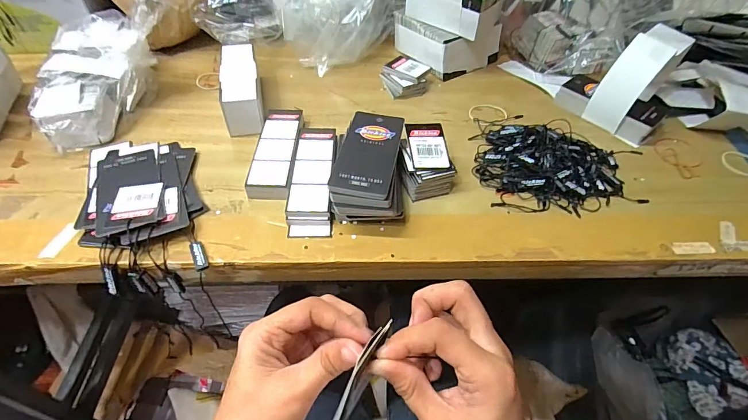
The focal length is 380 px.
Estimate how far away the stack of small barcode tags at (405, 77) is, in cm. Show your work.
Edges: (380, 73), (430, 73)
Real span ~ 6.3 cm
Apparent span = 430 - 380 = 50 px
Distance from the camera = focal length * real span / apparent span = 380 * 6.3 / 50 = 47.9 cm
